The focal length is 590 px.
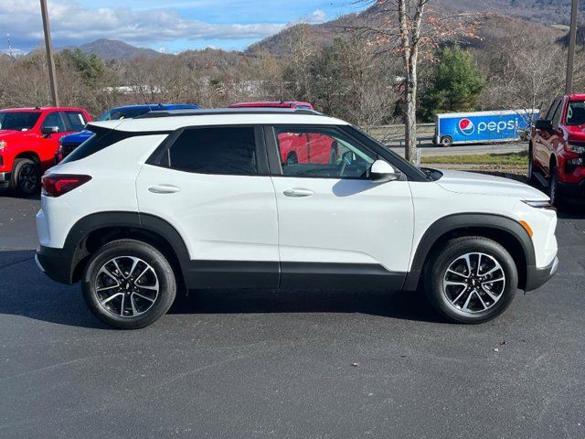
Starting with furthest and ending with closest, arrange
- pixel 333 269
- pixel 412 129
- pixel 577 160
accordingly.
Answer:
pixel 412 129 > pixel 577 160 > pixel 333 269

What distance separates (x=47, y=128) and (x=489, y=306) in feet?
34.8

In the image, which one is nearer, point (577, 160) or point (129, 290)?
point (129, 290)

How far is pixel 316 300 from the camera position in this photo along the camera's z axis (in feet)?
18.9

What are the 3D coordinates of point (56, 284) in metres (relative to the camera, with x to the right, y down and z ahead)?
(-2.52, 0.70, 6.32)

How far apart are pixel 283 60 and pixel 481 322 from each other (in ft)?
105

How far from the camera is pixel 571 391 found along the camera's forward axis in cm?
384

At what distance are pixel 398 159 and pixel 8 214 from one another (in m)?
8.41

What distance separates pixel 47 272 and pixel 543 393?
154 inches

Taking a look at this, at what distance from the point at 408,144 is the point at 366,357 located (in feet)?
34.1

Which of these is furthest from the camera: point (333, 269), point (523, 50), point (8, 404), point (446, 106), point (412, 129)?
point (446, 106)

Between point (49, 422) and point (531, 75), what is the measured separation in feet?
69.5

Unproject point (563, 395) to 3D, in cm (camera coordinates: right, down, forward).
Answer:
(174, 113, 379)

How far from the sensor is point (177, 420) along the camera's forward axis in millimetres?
3576

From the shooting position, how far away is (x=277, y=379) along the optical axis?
409cm

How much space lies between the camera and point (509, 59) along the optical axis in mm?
37188

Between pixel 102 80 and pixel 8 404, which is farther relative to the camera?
pixel 102 80

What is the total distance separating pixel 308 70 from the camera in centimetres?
3219

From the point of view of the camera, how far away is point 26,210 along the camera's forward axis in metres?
11.1

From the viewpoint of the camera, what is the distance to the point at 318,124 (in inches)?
194

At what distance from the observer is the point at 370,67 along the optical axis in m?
23.6

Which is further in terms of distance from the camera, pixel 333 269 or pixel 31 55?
pixel 31 55

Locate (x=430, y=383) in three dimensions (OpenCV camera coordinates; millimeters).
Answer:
(932, 1105, 3990)
